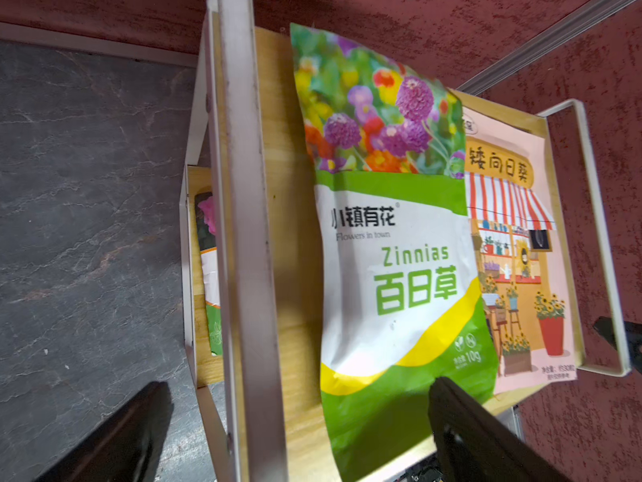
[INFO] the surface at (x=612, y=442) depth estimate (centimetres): 62.9
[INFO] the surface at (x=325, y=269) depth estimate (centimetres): 11.3
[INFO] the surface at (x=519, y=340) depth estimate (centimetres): 19.2
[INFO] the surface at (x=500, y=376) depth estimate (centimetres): 17.7
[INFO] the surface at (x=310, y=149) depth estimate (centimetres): 11.4
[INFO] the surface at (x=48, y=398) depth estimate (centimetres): 29.4
